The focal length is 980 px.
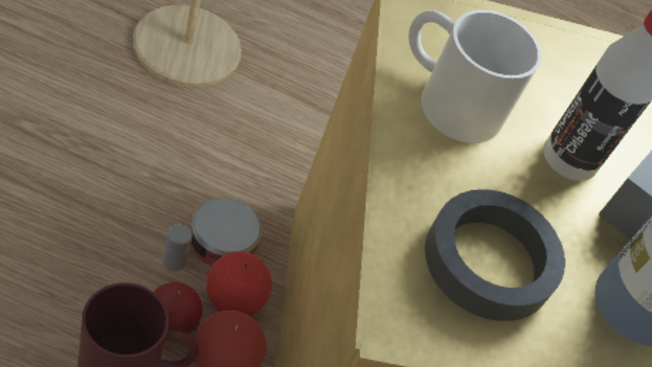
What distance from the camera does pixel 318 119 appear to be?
1.346 meters

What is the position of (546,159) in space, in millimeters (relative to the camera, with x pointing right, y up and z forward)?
(192, 21, 851)

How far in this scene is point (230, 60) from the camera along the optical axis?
1.353m

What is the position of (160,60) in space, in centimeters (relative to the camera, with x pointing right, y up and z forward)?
(-22.1, 16.5, 132.2)

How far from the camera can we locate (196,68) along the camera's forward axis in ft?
4.357

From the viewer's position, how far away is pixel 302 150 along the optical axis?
1.305m

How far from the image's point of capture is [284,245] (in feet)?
3.950

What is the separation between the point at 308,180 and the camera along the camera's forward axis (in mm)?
1168

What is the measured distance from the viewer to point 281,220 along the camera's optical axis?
1227mm

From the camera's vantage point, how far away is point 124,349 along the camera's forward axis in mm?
1063

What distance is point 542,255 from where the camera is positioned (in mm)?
762
